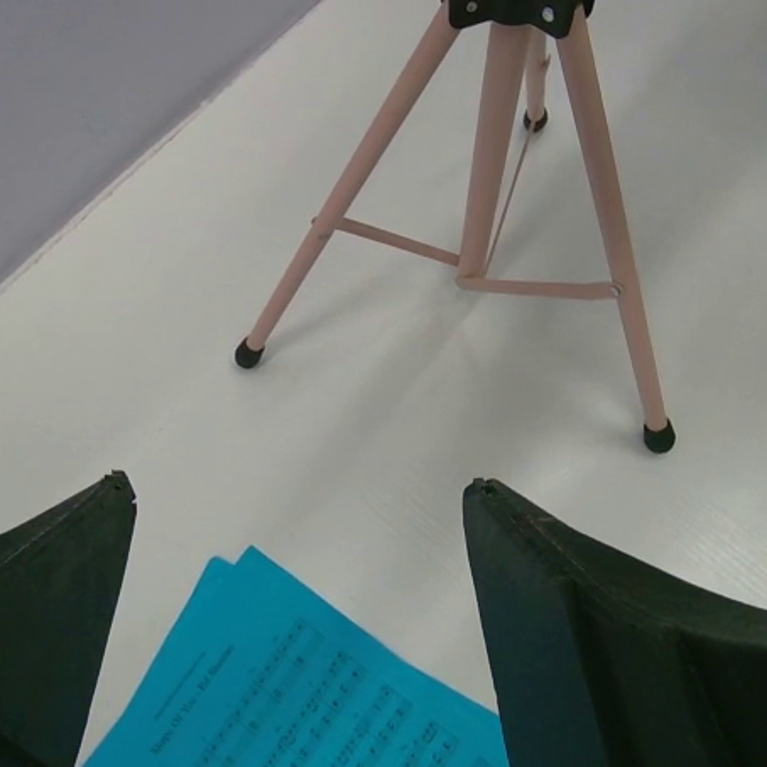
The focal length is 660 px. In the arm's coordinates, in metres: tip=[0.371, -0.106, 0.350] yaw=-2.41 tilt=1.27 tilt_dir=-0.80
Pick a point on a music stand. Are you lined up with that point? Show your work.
Music stand: pixel (521, 32)
Where the gripper would land, going straight down: (382, 625)
Offset right in the image ≈ 0.085 m
Offset up in the image ≈ 0.233 m
Image right, in the arm's axes = (cos(yaw), sin(yaw)) = (cos(-2.41), sin(-2.41)) = (-0.744, -0.668)
Image up, in the arm's axes = (-sin(yaw), cos(yaw)) = (0.668, -0.744)
Move = offset right × image right + offset up × image up = 0.085 × (-0.744, -0.668) + 0.233 × (0.668, -0.744) = (0.092, -0.230) m
New position = tip + move = (0.371, -0.106) + (0.092, -0.230) = (0.463, -0.336) m
Length of the move = √(0.092² + (-0.230)²) = 0.248 m
Lined up (within 0.02 m)? 0.248 ≥ 0.02, so no
